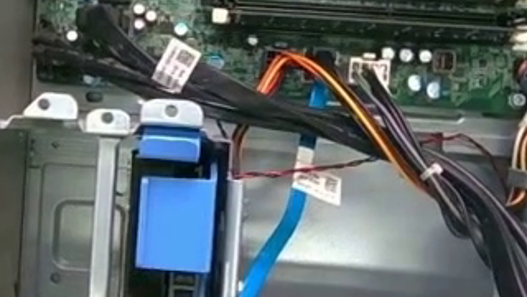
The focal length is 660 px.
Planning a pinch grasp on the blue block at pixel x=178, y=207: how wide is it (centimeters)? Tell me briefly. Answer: About 2.2 centimetres.
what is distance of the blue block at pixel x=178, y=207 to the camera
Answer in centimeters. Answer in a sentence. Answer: The blue block at pixel x=178, y=207 sits about 18.6 centimetres away.
